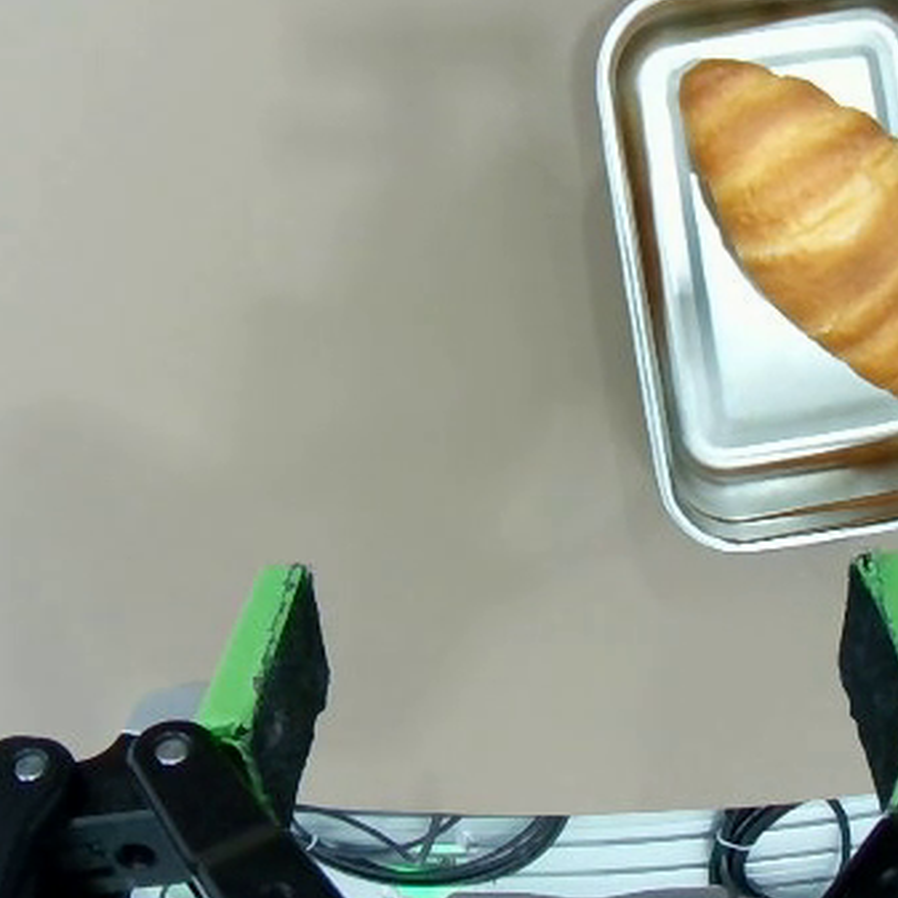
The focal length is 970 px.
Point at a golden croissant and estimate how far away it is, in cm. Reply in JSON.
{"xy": [827, 209], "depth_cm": 29.2}
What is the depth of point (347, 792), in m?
0.41
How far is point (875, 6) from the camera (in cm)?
31.6
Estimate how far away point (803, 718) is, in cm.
38.9
